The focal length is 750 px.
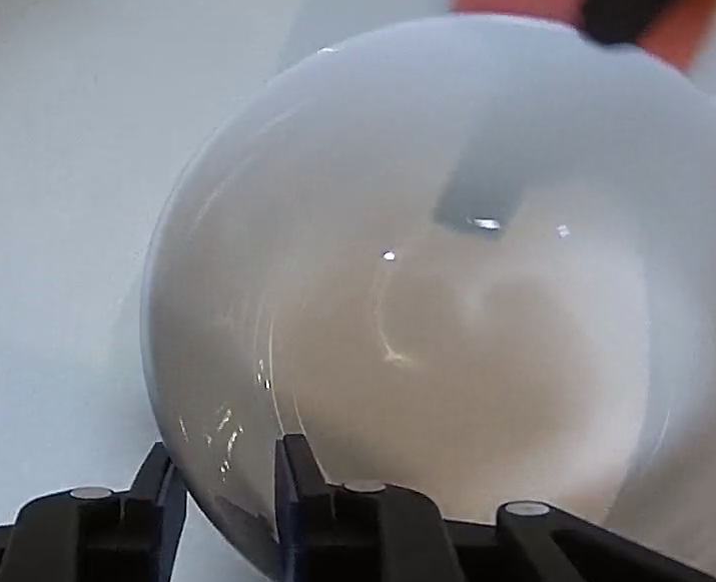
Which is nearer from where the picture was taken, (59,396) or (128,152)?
(59,396)

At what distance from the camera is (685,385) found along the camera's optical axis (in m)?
0.19

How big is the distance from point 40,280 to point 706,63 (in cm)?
29.4

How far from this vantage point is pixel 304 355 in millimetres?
192

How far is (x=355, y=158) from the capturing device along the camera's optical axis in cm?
18.7

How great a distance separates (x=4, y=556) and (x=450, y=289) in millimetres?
148

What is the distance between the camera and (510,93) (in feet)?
0.61

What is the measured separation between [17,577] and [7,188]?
0.23 m

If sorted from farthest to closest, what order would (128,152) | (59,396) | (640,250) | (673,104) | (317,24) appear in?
(317,24), (128,152), (59,396), (640,250), (673,104)

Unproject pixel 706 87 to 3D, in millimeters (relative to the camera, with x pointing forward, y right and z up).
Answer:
(289, 155, 87)

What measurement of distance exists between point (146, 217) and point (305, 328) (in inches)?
3.87

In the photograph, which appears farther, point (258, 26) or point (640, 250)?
point (258, 26)

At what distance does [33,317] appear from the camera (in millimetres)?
240

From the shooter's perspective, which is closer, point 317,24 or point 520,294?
point 520,294

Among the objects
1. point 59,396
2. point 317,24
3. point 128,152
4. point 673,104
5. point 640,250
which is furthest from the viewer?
point 317,24

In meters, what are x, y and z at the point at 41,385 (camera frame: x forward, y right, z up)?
(0.227, -0.104, -0.031)

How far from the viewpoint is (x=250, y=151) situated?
0.551 ft

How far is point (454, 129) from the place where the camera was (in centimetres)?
19.2

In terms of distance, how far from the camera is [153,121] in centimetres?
28.3

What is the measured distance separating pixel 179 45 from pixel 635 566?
0.28m

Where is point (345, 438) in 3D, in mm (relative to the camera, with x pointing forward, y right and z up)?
(194, -3, -39)

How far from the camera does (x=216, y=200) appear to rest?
164 mm

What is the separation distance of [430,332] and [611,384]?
0.06m
